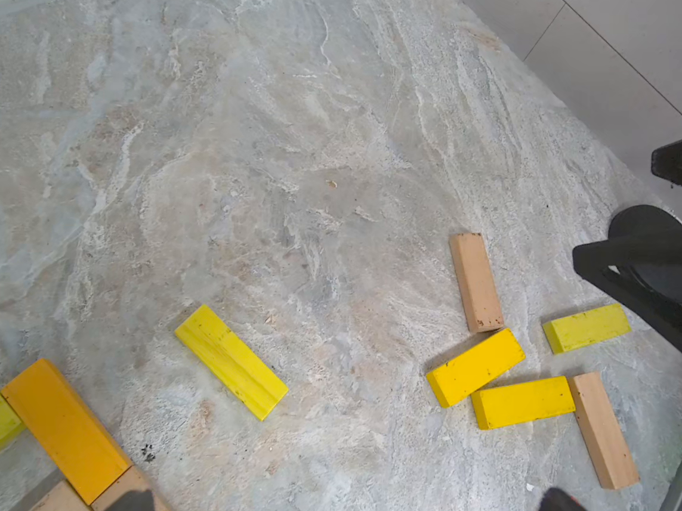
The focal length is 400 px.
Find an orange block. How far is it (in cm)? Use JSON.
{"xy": [40, 396], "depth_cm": 25.3}
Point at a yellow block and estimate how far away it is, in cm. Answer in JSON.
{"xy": [219, 349], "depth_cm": 29.0}
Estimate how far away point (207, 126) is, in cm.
36.7
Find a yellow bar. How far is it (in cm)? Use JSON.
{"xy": [494, 356], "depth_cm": 34.7}
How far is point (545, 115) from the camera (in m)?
0.496
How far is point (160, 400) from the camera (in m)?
0.282
